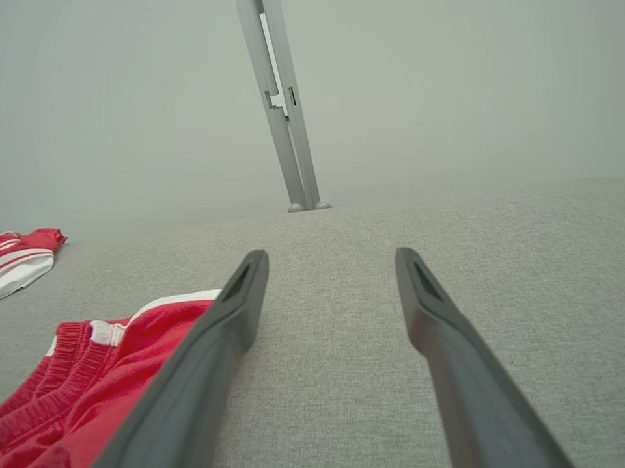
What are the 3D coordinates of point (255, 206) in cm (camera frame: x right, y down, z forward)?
(-14.5, -7.0, 82.2)

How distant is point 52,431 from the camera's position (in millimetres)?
178

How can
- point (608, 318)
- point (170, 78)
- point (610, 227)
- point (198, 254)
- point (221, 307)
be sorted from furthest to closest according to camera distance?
point (170, 78)
point (198, 254)
point (610, 227)
point (608, 318)
point (221, 307)

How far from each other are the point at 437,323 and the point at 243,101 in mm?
705

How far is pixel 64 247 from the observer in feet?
1.792

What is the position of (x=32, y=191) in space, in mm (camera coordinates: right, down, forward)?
(-771, -118, 877)

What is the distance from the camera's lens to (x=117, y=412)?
0.181 m

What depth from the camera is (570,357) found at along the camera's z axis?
0.203 m

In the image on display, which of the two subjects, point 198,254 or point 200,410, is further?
point 198,254

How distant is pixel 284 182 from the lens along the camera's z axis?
77.9cm

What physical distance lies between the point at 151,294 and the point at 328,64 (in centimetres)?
52.4

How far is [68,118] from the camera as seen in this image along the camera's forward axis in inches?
29.65

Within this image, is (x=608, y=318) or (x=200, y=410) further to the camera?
(x=608, y=318)

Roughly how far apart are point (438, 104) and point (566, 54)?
0.235 meters

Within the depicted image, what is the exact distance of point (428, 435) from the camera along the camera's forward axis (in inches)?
7.26

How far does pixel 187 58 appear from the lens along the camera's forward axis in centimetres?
65.5

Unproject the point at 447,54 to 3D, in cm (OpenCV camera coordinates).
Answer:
(25.1, -33.3, 58.5)

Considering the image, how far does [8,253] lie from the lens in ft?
1.458

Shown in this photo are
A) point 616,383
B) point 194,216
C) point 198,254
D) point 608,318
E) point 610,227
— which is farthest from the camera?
point 194,216

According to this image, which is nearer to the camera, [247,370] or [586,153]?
[247,370]

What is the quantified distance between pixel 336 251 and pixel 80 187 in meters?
0.826

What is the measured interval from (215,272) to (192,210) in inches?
21.26

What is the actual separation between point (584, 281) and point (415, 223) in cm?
16.8
